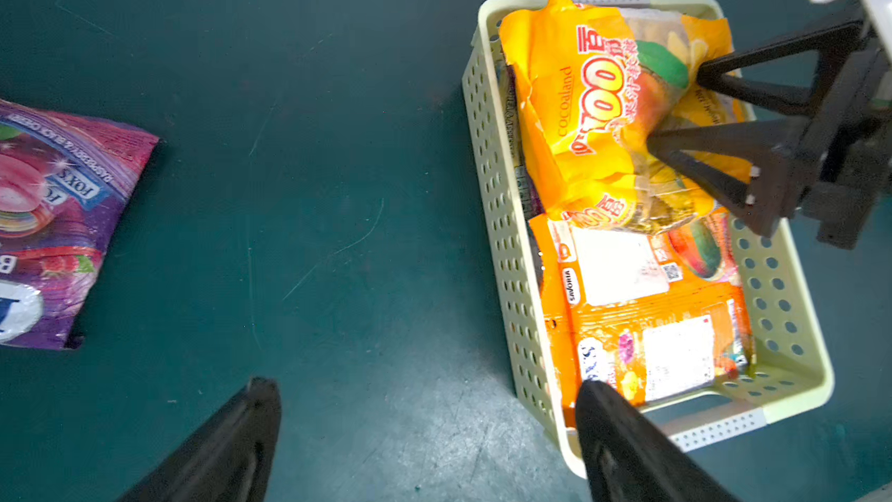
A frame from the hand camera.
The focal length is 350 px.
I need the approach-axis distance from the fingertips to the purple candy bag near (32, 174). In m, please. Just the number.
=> 0.152
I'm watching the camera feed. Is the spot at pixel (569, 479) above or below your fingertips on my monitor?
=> below
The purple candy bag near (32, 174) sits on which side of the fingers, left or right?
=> left
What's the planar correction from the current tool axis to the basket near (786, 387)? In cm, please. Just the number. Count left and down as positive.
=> [-25.2, 13.4]
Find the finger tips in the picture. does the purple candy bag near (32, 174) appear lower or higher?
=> higher
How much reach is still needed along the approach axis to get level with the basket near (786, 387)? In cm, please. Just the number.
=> 10.3
